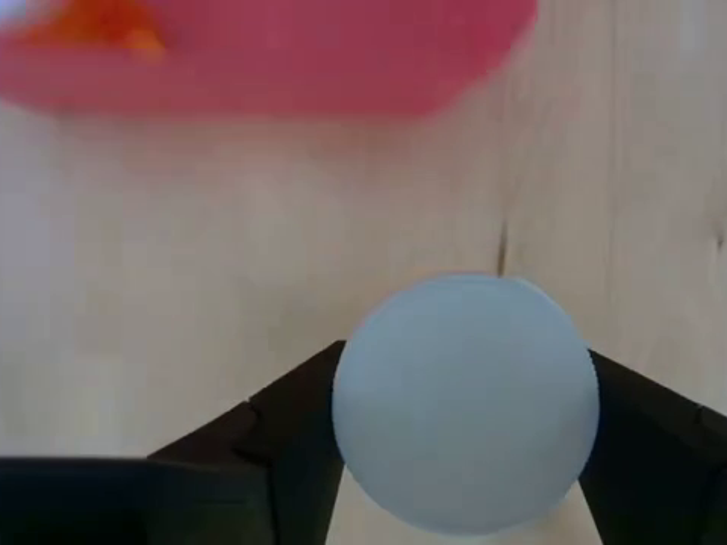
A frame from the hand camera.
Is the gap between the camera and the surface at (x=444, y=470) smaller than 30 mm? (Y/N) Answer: N
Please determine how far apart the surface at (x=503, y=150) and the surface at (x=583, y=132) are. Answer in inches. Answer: around 1.3 in
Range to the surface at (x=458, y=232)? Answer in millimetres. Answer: around 188 mm
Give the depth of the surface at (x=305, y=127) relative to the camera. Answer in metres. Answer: around 0.190 m
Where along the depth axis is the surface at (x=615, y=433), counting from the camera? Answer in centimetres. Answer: around 7.4 cm
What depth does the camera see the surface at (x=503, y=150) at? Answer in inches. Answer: around 7.4 in
